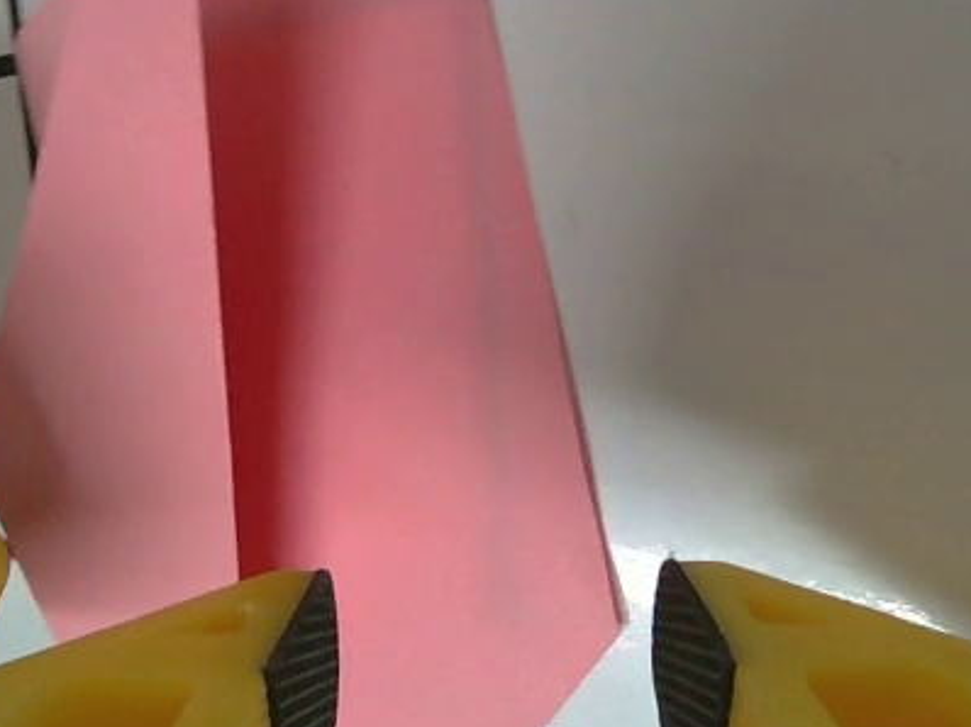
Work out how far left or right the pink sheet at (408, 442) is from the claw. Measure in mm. 11 millimetres to the left
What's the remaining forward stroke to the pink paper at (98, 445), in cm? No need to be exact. approximately 4 centimetres
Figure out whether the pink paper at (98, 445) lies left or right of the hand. left
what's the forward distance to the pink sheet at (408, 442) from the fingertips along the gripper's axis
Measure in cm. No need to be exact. approximately 4 centimetres
